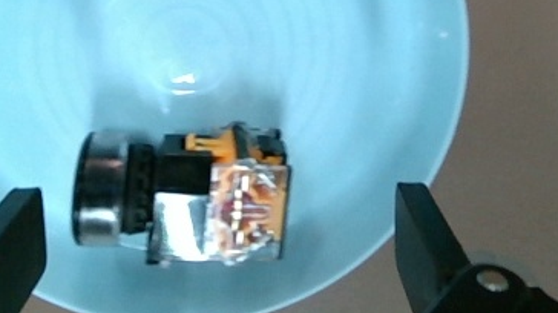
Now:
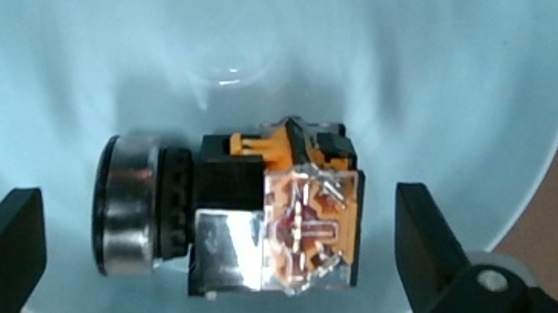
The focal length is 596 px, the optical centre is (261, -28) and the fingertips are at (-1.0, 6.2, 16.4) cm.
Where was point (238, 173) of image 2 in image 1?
[192, 165]
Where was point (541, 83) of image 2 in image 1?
[438, 99]
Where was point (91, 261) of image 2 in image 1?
[69, 234]
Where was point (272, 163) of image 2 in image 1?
[219, 158]
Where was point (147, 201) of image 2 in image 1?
[117, 186]
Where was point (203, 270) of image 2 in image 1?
[159, 243]
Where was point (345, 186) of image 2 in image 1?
[277, 177]
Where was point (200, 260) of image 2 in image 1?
[157, 234]
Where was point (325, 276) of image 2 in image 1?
[258, 250]
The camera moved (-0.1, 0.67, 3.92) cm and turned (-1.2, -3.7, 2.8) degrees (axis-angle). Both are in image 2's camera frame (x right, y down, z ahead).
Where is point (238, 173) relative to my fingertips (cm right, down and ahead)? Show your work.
Same point in image 1: (192, 165)
Lens distortion: small
With the camera's turn undone = (192, 165) rotated by (1.2, 3.7, -2.8) degrees = (240, 153)
Parallax in y = 153 − 173 = -20 px
Pixels from centre = 153 − (-28) = 181 px
Depth = (focal length × move down − pixels from centre × move ahead) ÷ parallax = (596 × 0.67 − 181 × 3.92) ÷ (-20) = (399.32 − 709.52) ÷ (-20) = -310.2 ÷ (-20) = 15.5 cm
Right of the camera = (x − centre x) × depth ÷ focal length = (238 − 261) × 15.5 ÷ 596 = -0.6 cm
Down from the camera = (y − centre y) × depth ÷ focal length = (173 − (-28)) × 15.5 ÷ 596 = 5.2 cm
From the fingertips = (right, down, depth) − fingertips = (-0.6, 5.2, 15.5) − (-1.0, 6.2, 16.4) = (0.4, -1.0, -0.9) cm
Between the fingers? maybe
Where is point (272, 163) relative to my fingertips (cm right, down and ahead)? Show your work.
Same point in image 1: (219, 158)
Lens distortion: small
With the camera's turn undone = (219, 158) rotated by (1.2, 3.7, -2.8) degrees = (266, 145)
Parallax in y = 145 − 163 = -18 px
Pixels from centre = 145 − (-28) = 173 px
Depth = (focal length × move down − pixels from centre × move ahead) ÷ parallax = (596 × 0.67 − 173 × 3.92) ÷ (-18) = (399.32 − 678.16) ÷ (-18) = -278.84 ÷ (-18) = 15.5 cm
Right of the camera = (x − centre x) × depth ÷ focal length = (272 − 261) × 15.5 ÷ 596 = 0.3 cm
Down from the camera = (y − centre y) × depth ÷ focal length = (163 − (-28)) × 15.5 ÷ 596 = 5.0 cm
From the fingertips = (right, down, depth) − fingertips = (0.3, 5.0, 15.5) − (-1.0, 6.2, 16.4) = (1.3, -1.2, -0.9) cm
Between the fingers? maybe
